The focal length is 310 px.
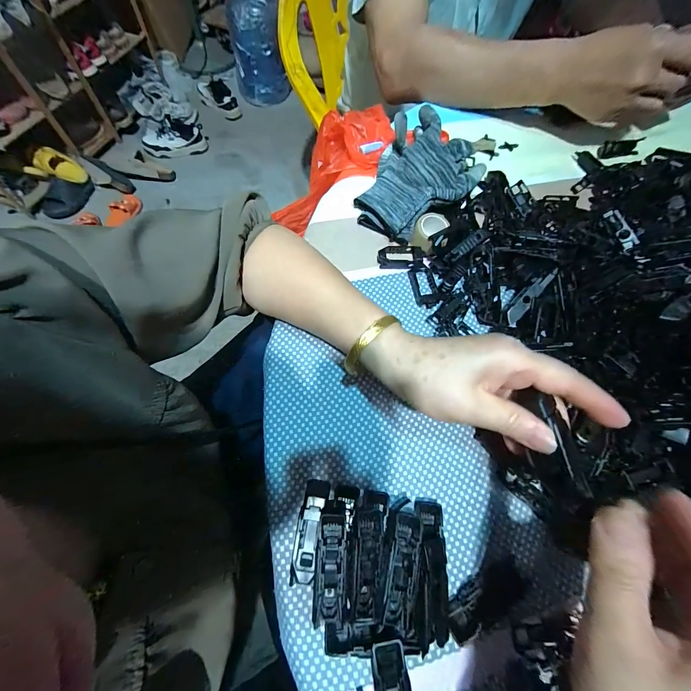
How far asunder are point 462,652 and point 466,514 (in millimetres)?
84

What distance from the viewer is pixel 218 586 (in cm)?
25.0

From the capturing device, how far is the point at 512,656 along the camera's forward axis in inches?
8.27

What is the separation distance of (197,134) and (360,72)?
1.16m

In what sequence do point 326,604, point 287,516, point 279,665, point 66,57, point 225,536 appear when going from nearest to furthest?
point 326,604 → point 287,516 → point 225,536 → point 279,665 → point 66,57

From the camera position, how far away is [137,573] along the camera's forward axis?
8.23 inches

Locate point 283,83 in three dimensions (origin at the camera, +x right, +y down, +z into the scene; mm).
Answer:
(-347, -1464, 1718)

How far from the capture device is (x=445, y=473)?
25.4 cm

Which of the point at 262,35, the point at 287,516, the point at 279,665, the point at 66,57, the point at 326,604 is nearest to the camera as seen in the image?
the point at 326,604

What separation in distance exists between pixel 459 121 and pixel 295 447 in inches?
19.81

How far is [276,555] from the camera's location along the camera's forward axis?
0.23 metres

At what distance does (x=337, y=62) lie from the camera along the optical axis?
1.05m

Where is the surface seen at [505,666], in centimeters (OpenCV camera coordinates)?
(10.8, 21.7, 20.8)

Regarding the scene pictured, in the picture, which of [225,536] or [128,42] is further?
[128,42]

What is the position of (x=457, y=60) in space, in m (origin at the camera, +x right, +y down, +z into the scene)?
(0.150, -0.380, 0.411)

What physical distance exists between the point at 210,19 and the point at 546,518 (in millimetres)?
2939

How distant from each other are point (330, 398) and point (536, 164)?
16.47 inches

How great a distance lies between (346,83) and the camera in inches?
33.26

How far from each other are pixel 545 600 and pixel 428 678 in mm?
98

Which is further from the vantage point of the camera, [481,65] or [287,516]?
[481,65]

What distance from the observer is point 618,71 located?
13.50 inches

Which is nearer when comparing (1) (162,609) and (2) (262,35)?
(1) (162,609)

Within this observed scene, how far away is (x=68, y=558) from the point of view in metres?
0.19
